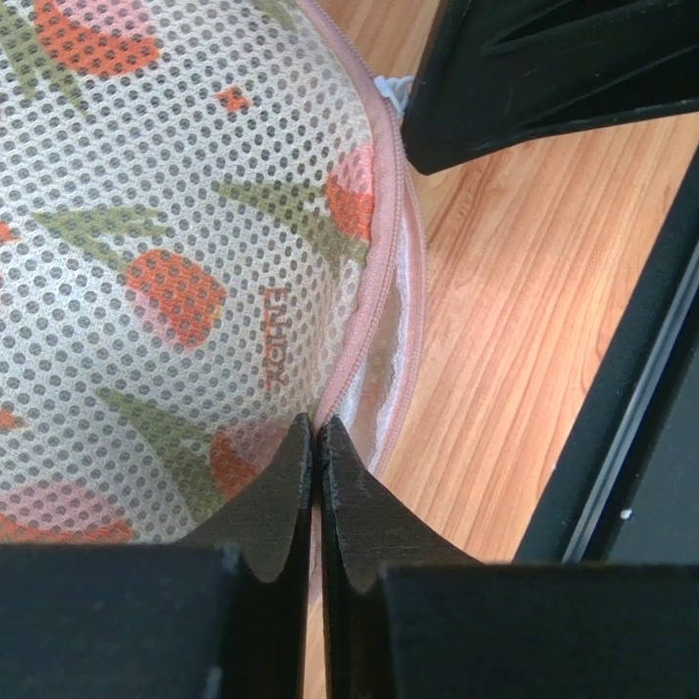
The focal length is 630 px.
**Question:** how far in front of the tool tip is the pink zipper edging located at (383, 124), along the approach
**Answer:** Along the tool axis, the pink zipper edging located at (383, 124) sits beyond the tool tip by 46mm.

**Question:** Hey, is the laundry bag located at (55, 216) within 35mm of your fingertips right now?
**Answer:** no

**Question:** Estimate the left/right move needed to align the gripper with the pink zipper edging located at (383, 124).
**Answer:** Seen from the wrist camera, the pink zipper edging located at (383, 124) is offset from the fingertips by 14mm to the right.

